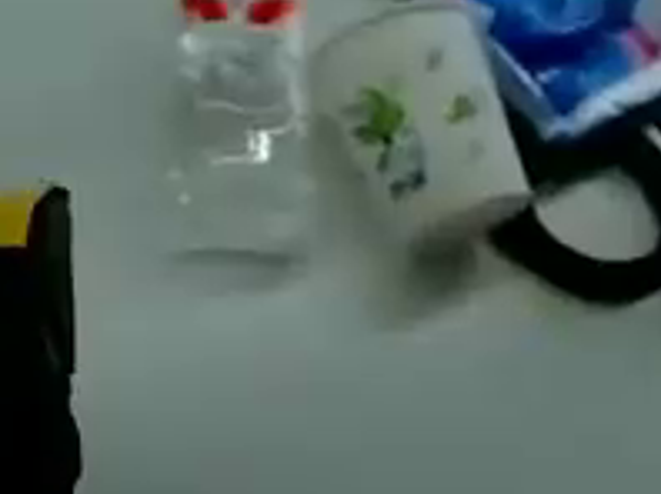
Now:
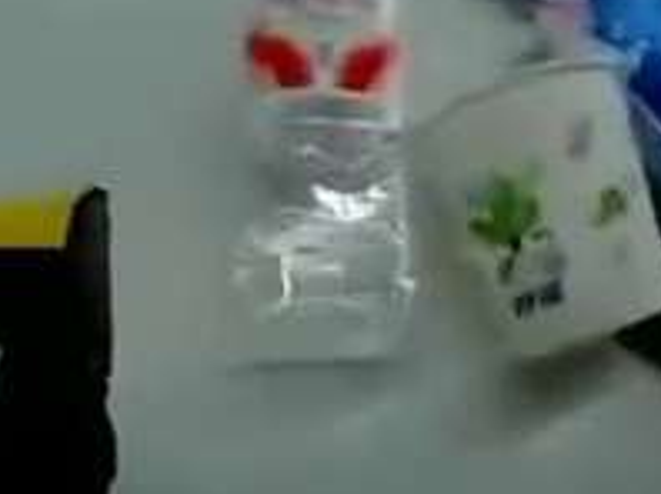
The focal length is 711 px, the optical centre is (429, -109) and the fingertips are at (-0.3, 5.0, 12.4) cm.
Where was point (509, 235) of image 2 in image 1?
[382, 134]
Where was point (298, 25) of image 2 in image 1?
out of view
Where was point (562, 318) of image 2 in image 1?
[427, 198]
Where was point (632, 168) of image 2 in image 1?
[483, 85]
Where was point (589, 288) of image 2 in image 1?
[447, 173]
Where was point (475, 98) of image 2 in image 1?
[353, 30]
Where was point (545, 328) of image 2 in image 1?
[415, 209]
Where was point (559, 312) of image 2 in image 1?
[424, 193]
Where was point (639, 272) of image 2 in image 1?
[493, 165]
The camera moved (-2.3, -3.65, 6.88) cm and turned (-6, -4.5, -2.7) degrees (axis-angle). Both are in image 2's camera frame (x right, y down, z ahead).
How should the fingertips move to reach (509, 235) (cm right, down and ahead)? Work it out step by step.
Match in image 1: (382, 134)
Lens distortion: too large to triangulate
Estimated depth ≈ 18.2 cm
Right of the camera ≈ 2.2 cm
Down from the camera ≈ 9.6 cm
From the fingertips = (right, down, depth) - fingertips = (2.2, 9.6, 18.2) - (-0.3, 5.0, 12.4) = (2.5, 4.6, 5.8) cm
If I closed now, would that point be between the fingertips? no
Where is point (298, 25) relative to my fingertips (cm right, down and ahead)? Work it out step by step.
Match in image 1: out of view, so can't triangulate
Estimated depth ≈ 20.7 cm
Right of the camera = (x - centre x) * depth / focal length = (298 - 429) * 20.7 / 711 = -3.8 cm
Down from the camera = (y - centre y) * depth / focal length = (25 - (-109)) * 20.7 / 711 = 3.9 cm
From the fingertips = (right, down, depth) - fingertips = (-3.8, 3.9, 20.7) - (-0.3, 5.0, 12.4) = (-3.5, -1.1, 8.3) cm
If I closed now, would that point be between the fingertips? no
